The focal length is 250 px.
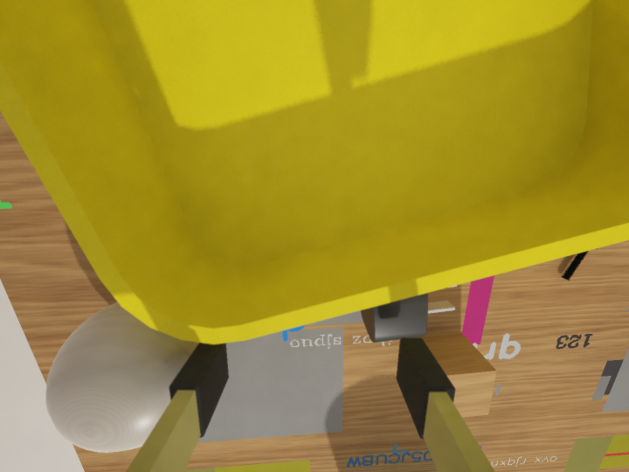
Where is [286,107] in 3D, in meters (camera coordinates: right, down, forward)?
(-0.011, -0.053, 0.104)

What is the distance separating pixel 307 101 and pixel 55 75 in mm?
76

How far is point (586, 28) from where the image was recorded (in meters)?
0.101

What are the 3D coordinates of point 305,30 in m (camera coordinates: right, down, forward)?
(-0.003, -0.078, 0.096)

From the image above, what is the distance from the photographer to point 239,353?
5.61 inches

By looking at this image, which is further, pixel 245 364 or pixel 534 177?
pixel 245 364

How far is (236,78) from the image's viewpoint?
0.328 ft

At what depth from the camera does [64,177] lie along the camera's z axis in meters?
0.063

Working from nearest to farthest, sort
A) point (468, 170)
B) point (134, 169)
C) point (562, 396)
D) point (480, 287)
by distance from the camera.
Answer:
point (134, 169), point (468, 170), point (480, 287), point (562, 396)

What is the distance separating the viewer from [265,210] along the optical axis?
116 mm

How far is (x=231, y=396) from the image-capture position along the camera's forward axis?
151 mm

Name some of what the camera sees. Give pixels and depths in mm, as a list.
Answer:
- ball (113, 380): 81 mm
- bolt (574, 265): 133 mm
- cube (464, 371): 120 mm
- charger (401, 318): 108 mm

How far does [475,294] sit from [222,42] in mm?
168

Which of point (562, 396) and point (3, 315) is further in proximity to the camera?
point (562, 396)

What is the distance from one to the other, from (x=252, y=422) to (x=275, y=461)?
0.038 meters

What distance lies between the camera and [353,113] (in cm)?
10.6

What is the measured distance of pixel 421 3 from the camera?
9.6 cm

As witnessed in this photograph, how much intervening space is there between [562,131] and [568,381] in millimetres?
157
